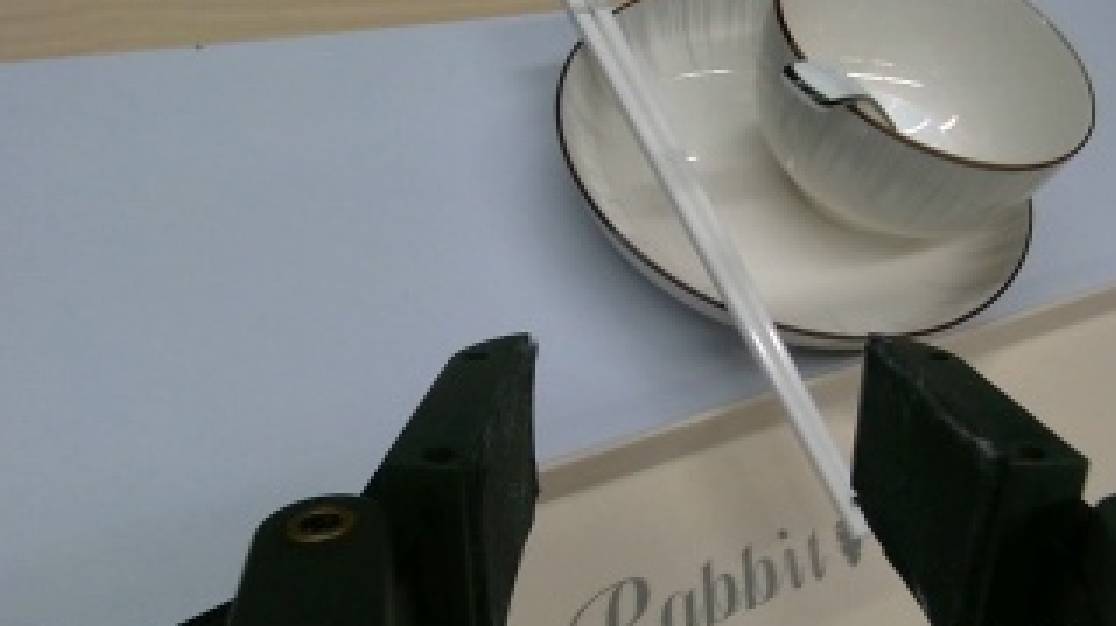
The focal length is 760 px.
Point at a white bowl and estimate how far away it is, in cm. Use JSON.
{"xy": [939, 40], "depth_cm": 28.9}
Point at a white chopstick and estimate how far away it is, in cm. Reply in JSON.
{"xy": [785, 382], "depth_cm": 21.5}
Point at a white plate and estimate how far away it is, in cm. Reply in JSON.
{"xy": [851, 281], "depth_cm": 28.0}
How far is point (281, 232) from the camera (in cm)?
25.3
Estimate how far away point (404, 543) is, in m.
0.078
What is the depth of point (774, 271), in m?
0.277
